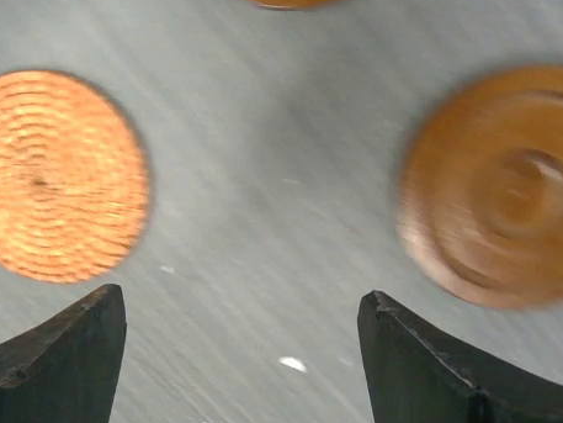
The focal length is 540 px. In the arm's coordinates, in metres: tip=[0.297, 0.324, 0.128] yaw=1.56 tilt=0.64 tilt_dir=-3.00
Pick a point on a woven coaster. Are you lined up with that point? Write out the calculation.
Woven coaster: pixel (44, 169)
Where the gripper would land if it went straight down: (270, 215)
Offset right in the image ~ -0.111 m
Offset up in the image ~ 0.021 m
Image right, in the arm's axes = (cos(yaw), sin(yaw)) = (cos(1.56), sin(1.56)) = (0.011, 1.000)
Image up, in the arm's axes = (-sin(yaw), cos(yaw)) = (-1.000, 0.011)
Move = offset right * image right + offset up * image up = -0.111 * (0.011, 1.000) + 0.021 * (-1.000, 0.011) = (-0.022, -0.111) m
New position = tip + move = (0.297, 0.324) + (-0.022, -0.111) = (0.275, 0.213) m
Length of the move = sqrt((-0.022)**2 + (-0.111)**2) = 0.113 m
Lined up (within 0.02 m)? 0.113 >= 0.02, so no
